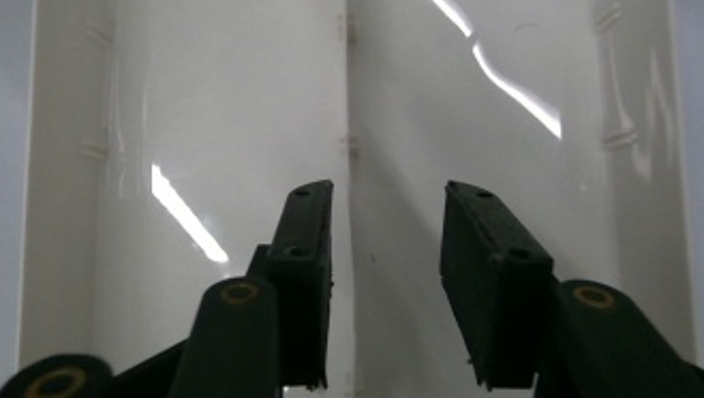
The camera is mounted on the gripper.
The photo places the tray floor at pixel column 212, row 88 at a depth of 154 mm.
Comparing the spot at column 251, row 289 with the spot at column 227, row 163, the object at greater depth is the spot at column 227, row 163.
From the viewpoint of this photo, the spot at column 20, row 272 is 147 mm away.
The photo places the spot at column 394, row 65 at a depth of 152 mm.
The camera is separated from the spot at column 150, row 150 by 154 mm.
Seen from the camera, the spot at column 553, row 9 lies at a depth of 151 mm.
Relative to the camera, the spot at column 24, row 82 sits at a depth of 154 mm.
